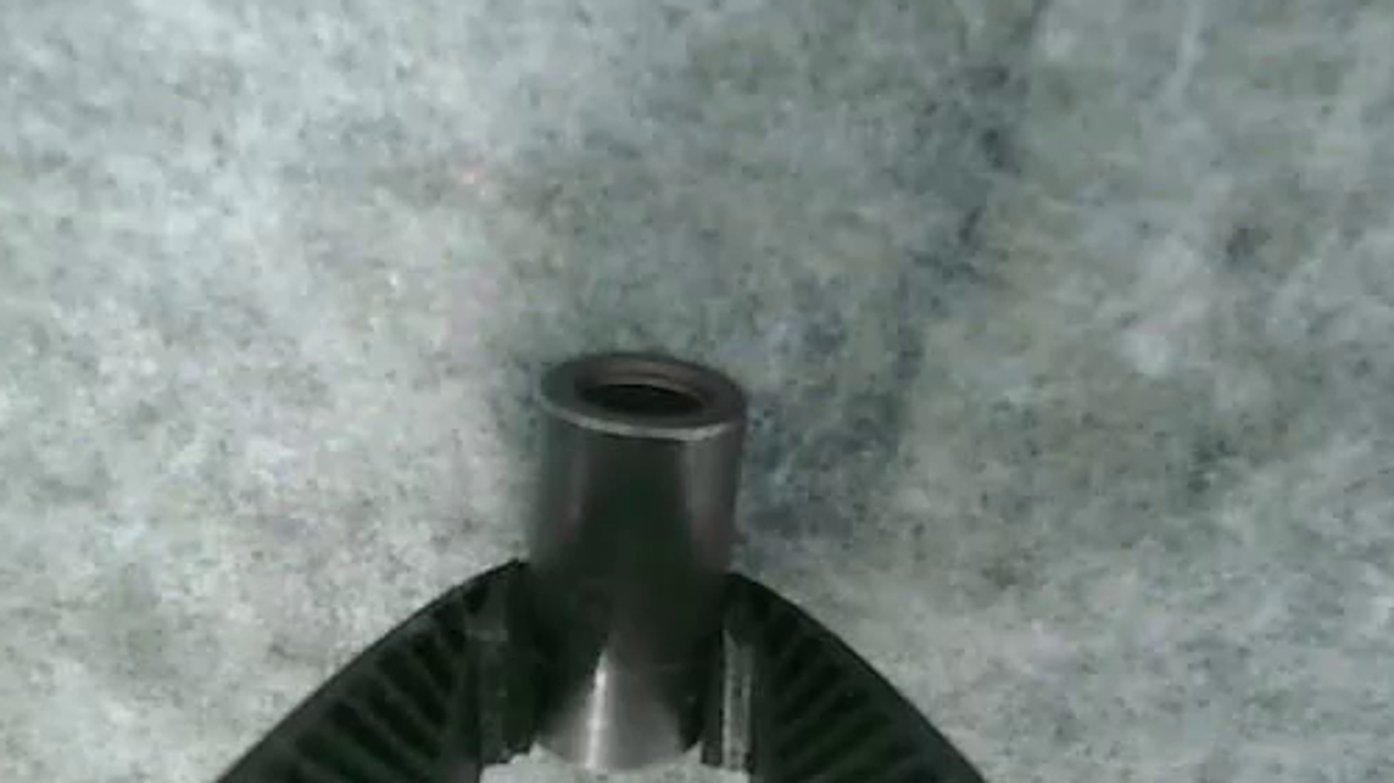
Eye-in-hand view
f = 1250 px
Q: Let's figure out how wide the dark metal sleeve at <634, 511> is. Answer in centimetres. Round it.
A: Around 2 cm
